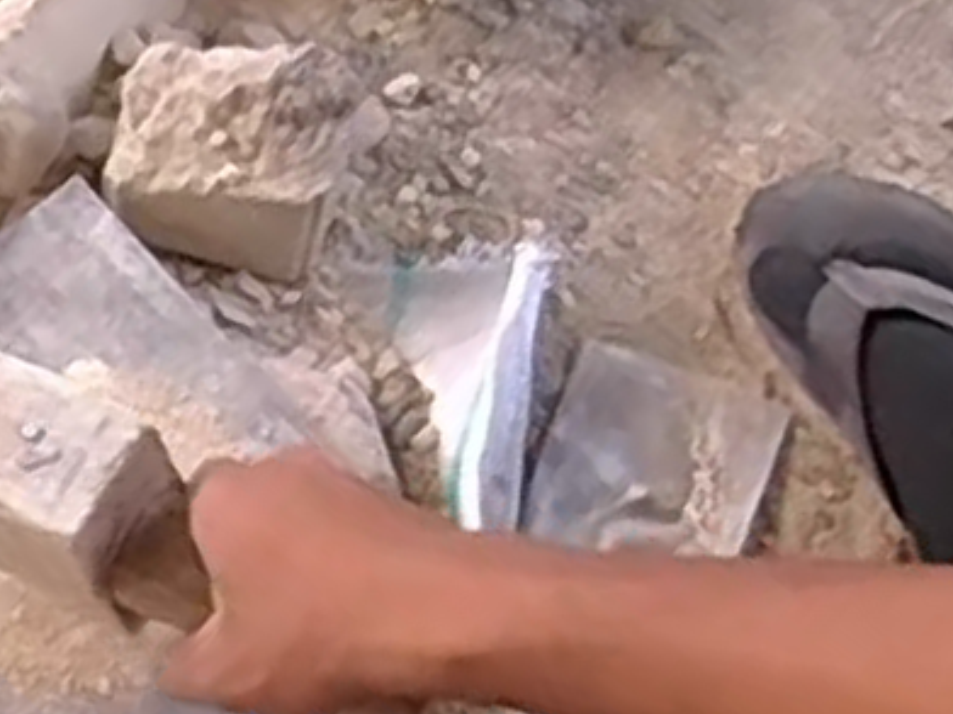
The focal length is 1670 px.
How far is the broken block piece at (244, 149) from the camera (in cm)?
78.1
